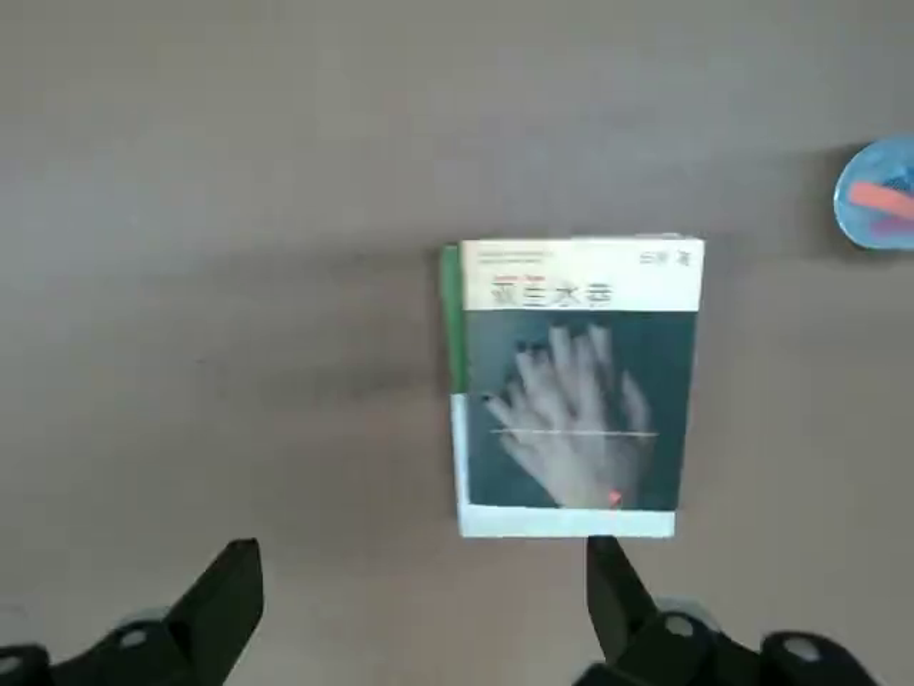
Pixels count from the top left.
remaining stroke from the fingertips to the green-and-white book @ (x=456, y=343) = 277 mm.
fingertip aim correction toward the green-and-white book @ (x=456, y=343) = Right: 5 mm, up: 24 mm.
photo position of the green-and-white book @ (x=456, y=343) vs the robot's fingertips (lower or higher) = Higher.
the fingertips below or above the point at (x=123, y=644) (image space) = Above.
